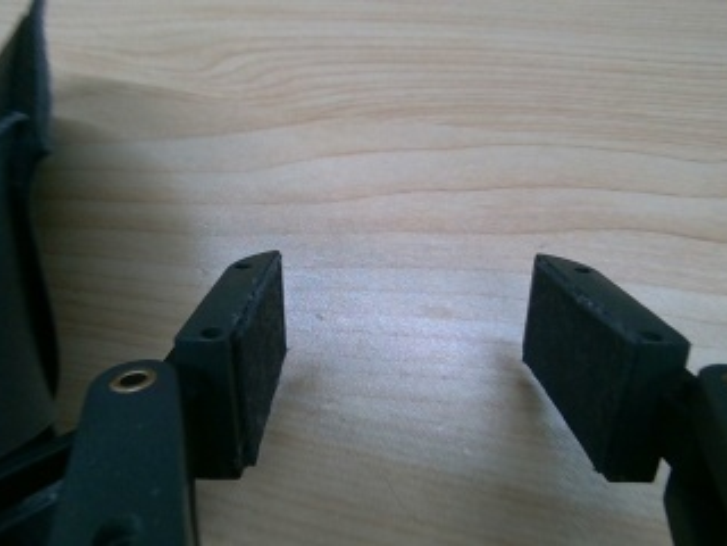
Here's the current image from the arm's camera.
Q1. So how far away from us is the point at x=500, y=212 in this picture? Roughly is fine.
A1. Depth: 5 inches.

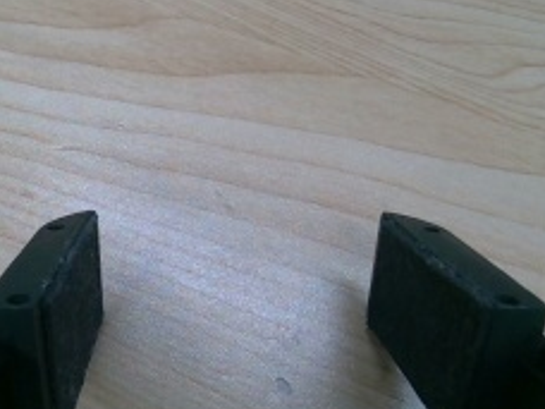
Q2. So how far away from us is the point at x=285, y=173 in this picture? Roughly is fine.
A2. Depth: 5 inches.

